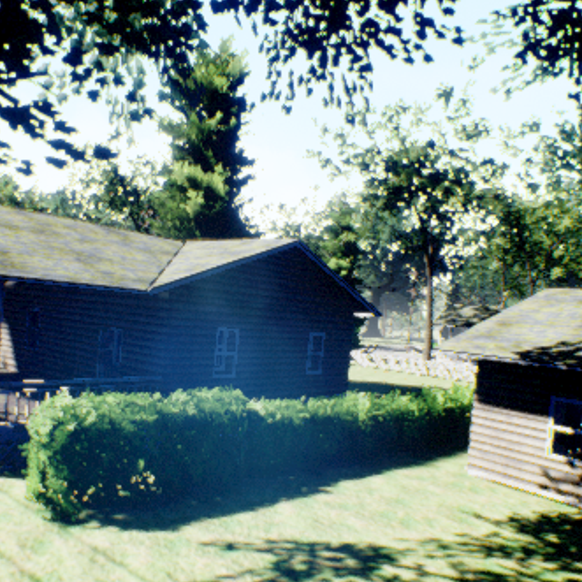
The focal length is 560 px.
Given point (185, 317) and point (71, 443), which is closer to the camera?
point (71, 443)

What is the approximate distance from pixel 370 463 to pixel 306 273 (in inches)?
289

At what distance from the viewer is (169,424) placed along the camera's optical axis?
11175 mm

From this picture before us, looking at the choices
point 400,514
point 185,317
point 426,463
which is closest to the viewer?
point 400,514

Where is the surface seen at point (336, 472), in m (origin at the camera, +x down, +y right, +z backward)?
(5.01, 1.17, -15.47)

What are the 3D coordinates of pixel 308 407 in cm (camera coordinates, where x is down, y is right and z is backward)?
(324, 40, -1554)

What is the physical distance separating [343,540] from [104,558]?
452cm

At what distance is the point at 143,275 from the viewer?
1551cm

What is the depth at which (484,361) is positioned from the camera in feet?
55.5

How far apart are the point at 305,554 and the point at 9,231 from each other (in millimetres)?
10986

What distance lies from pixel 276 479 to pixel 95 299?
839cm

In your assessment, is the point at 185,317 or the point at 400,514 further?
the point at 185,317

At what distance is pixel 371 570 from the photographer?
9541 millimetres

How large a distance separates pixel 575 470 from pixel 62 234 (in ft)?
50.2

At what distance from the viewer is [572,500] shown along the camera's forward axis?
14795mm

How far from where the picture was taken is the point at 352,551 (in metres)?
10.2

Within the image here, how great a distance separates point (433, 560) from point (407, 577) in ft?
3.57

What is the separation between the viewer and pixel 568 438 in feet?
69.3

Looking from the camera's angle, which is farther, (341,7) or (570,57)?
(570,57)

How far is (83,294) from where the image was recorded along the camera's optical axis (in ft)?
60.0

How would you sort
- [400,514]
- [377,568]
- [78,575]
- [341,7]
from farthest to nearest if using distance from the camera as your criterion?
[400,514]
[341,7]
[377,568]
[78,575]

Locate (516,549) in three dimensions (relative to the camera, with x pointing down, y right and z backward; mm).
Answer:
(5099, 4324, -11418)

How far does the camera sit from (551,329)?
1669cm
